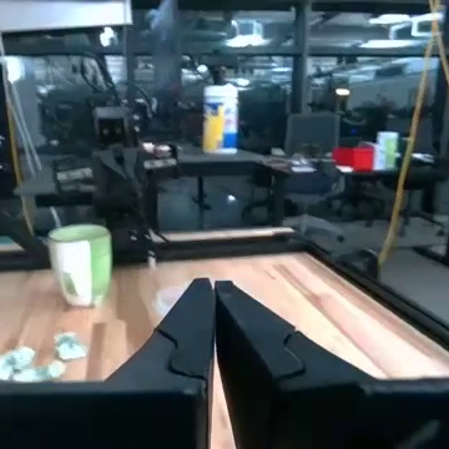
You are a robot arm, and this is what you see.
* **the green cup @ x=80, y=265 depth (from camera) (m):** 0.56
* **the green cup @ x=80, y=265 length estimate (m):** 0.13
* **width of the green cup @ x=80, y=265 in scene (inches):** 3
